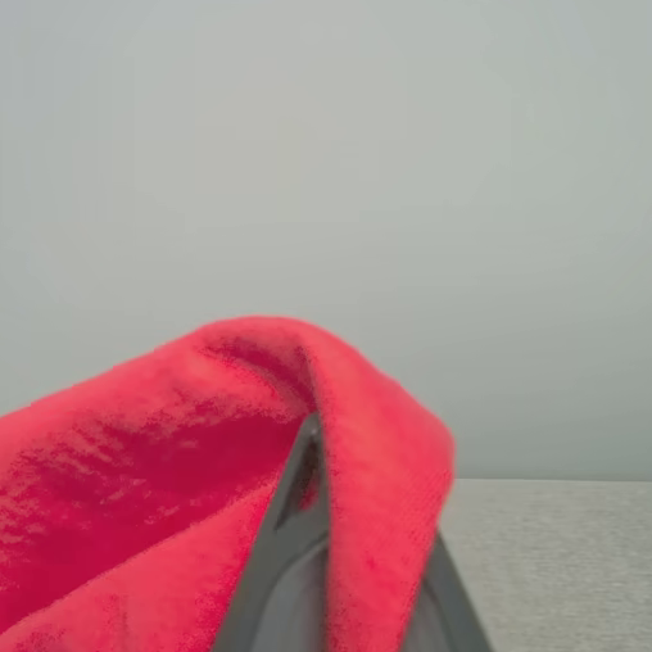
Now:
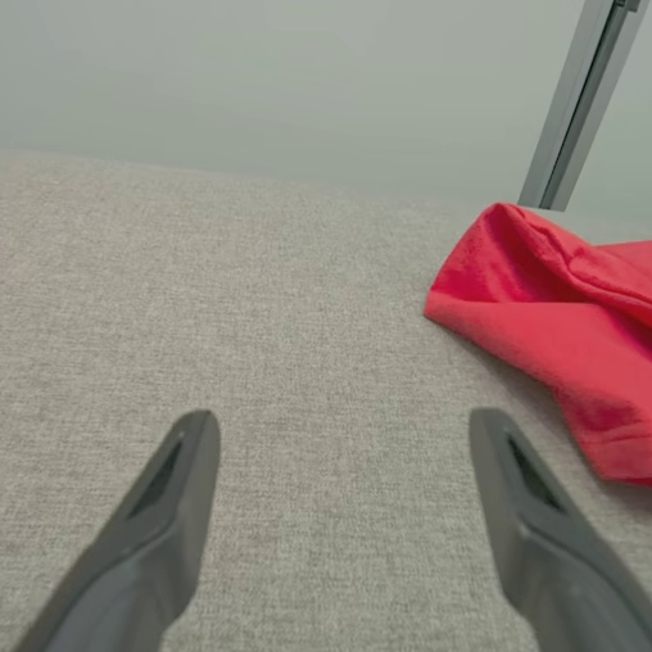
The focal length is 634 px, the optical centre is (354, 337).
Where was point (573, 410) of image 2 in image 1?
out of view
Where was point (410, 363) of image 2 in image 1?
out of view
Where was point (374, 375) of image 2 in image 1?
out of view
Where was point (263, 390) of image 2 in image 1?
out of view
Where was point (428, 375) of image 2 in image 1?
out of view
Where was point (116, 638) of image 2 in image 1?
on the gripper
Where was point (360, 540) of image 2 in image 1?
out of view
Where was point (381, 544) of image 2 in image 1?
out of view
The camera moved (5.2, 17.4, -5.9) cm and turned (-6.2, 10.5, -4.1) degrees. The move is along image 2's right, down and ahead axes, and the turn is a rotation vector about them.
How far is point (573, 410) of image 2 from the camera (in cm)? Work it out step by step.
Same point in image 1: out of view, so can't triangulate
Depth ≈ 21.7 cm
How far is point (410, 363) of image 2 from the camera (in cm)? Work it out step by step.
Same point in image 1: out of view, so can't triangulate
Depth ≈ 24.5 cm
